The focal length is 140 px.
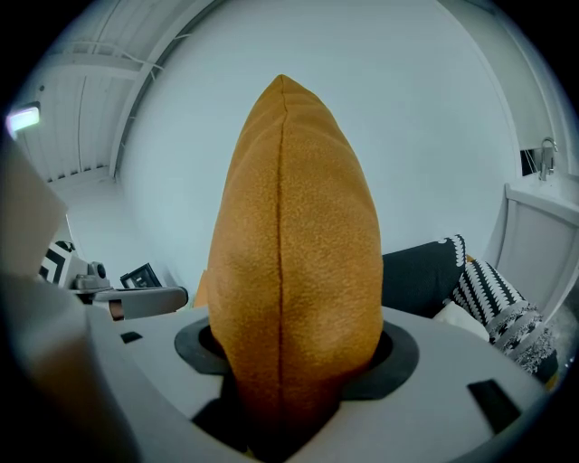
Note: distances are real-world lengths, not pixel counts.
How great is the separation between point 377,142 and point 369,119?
0.092 meters

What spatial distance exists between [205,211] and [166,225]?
717 millimetres

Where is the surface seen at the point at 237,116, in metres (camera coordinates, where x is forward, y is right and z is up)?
(0.516, -0.265, 0.562)

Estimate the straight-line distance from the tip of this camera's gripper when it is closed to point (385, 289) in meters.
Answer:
0.592

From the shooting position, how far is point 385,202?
470 mm

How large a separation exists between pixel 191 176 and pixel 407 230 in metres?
1.215

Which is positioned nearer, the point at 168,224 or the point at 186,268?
the point at 168,224

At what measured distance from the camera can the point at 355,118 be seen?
15.56 inches

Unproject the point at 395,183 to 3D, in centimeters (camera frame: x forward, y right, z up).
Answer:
(43.3, 39.4, 18.9)

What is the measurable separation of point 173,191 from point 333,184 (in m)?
1.260

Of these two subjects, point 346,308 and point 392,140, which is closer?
point 346,308

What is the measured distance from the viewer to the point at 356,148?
0.437m

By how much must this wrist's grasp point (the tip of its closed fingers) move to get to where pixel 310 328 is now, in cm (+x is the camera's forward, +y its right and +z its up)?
(-5.8, 1.4, 1.4)

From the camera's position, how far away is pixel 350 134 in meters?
0.425

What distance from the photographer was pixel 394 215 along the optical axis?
47.4cm

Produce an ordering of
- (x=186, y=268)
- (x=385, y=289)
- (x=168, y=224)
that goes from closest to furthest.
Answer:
(x=385, y=289), (x=168, y=224), (x=186, y=268)

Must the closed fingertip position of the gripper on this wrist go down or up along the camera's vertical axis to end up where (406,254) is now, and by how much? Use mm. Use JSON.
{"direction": "down", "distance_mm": 41}

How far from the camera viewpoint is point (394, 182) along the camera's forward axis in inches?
17.06

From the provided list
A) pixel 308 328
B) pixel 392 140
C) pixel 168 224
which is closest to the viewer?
pixel 308 328

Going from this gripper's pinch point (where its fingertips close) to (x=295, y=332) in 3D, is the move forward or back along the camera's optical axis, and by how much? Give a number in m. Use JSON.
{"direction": "back", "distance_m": 0.057}

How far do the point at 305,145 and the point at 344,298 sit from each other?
0.073m

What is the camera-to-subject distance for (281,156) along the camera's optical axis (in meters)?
0.059

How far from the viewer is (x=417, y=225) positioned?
453 mm

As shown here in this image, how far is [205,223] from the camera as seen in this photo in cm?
82.4

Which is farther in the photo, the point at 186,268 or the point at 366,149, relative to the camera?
the point at 186,268

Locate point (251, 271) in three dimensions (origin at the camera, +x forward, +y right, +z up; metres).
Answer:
(0.053, -0.016, -0.016)

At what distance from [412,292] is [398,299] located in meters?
0.071
